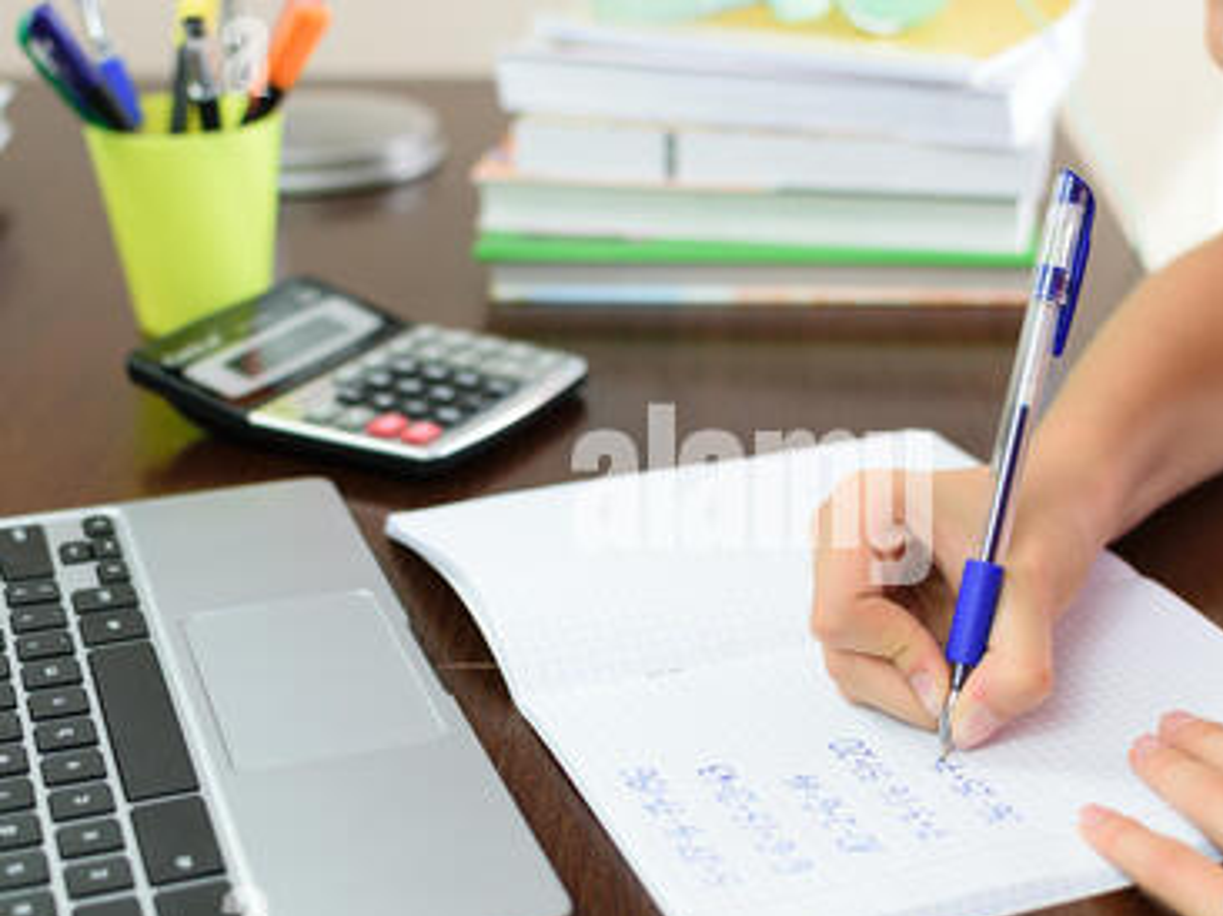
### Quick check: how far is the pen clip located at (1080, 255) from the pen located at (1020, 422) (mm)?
Around 50 mm

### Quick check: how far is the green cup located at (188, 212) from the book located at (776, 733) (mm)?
Around 343 mm

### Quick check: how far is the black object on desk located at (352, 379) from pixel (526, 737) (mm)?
Around 223 mm

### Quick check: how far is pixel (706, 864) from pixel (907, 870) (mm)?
Around 52 mm

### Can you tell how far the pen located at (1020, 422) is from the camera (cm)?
Around 76.1 cm

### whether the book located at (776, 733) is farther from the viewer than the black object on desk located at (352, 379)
No

